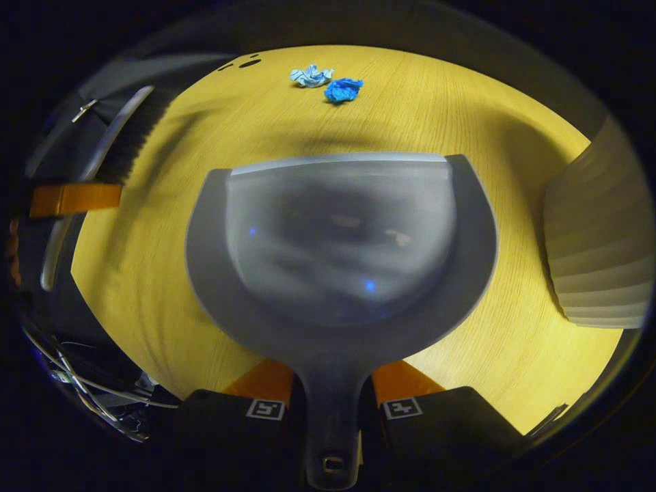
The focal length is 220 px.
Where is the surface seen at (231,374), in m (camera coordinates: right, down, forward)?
(-0.077, 0.116, 0.133)

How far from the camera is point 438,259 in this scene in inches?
5.52

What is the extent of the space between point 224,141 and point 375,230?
197 mm

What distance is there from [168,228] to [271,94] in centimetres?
22.5

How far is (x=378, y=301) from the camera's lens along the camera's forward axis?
13.9 centimetres

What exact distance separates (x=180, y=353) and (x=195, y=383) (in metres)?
0.04

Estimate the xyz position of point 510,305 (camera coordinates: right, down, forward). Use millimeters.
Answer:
(140, 51, 118)

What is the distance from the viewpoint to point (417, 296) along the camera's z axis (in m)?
0.14

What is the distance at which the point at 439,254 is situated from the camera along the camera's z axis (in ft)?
0.46

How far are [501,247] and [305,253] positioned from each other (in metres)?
0.15

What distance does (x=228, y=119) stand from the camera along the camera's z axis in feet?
0.69

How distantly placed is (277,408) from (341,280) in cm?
10.1

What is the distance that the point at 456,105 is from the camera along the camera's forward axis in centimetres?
17.1

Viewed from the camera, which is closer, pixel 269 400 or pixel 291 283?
pixel 269 400

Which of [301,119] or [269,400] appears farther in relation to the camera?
[301,119]

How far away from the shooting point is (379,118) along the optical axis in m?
0.18

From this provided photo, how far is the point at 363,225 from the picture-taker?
15.1 cm

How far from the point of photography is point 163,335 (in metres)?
0.15

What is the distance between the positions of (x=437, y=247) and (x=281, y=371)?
13.4 centimetres

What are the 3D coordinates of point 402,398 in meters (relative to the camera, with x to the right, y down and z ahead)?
(0.033, 0.075, 0.069)
